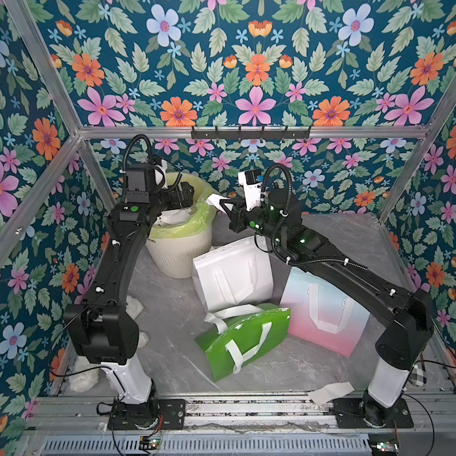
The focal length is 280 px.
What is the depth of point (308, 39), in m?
0.754
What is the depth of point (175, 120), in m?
0.931
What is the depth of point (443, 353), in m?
0.909
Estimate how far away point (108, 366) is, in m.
0.522
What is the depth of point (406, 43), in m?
0.765
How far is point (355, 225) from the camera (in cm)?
120.3
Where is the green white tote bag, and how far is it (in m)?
(238, 336), 0.683 m
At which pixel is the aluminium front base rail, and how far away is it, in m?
(216, 417), 0.764 m
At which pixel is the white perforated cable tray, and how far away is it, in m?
(168, 444), 0.714 m
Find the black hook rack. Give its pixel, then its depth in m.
(195, 135), 0.935 m
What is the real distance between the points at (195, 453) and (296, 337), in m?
0.403
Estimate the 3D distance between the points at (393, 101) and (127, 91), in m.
0.834
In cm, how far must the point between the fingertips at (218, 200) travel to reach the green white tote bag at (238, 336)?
34.5
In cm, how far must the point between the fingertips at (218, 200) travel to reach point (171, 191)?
12.4
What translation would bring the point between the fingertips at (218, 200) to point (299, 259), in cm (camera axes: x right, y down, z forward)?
17.6, 14.3, -14.6
